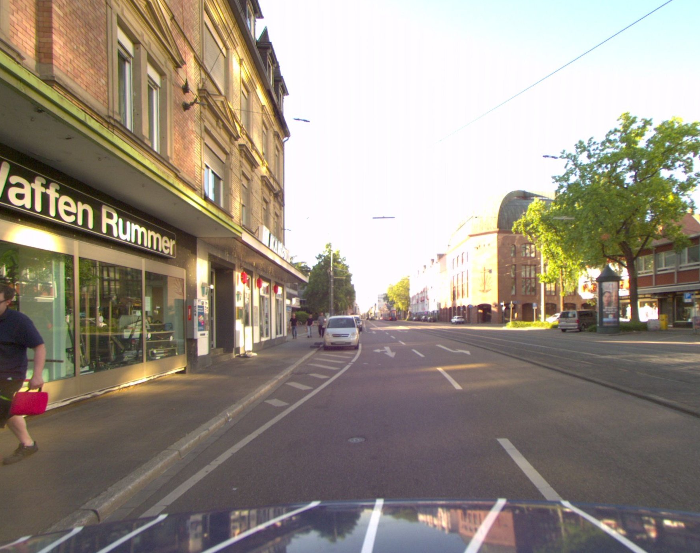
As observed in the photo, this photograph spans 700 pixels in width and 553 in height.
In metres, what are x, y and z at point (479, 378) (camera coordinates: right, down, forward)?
(3.28, 2.56, 8.62)

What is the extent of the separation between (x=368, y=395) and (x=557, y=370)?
17.3 ft

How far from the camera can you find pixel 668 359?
10.5m

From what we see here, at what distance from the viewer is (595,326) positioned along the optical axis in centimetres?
2801

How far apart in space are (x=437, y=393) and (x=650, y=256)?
38.0 m

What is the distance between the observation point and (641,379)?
7.60m

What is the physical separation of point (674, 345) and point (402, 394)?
60.1 feet

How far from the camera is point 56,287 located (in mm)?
6135

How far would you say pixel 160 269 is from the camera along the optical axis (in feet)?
28.4

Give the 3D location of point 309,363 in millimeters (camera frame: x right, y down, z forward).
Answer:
(-1411, 3181, 12986)

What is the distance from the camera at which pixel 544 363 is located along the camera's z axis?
1008cm

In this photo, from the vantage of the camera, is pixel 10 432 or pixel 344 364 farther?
pixel 344 364

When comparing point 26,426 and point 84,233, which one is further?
point 84,233

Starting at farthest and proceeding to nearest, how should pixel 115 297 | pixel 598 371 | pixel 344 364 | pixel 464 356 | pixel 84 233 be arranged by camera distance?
pixel 464 356 → pixel 344 364 → pixel 115 297 → pixel 598 371 → pixel 84 233

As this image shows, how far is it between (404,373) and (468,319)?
6130 cm

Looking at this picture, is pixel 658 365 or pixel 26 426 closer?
pixel 26 426

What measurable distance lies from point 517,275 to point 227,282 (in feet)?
192

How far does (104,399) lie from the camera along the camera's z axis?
21.7 ft

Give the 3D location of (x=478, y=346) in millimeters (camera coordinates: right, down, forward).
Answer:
(6053, 3281, 16084)

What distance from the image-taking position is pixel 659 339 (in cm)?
2131

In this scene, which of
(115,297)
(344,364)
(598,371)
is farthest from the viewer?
(344,364)

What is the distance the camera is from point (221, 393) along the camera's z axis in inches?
305

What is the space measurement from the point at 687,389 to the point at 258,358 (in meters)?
12.6
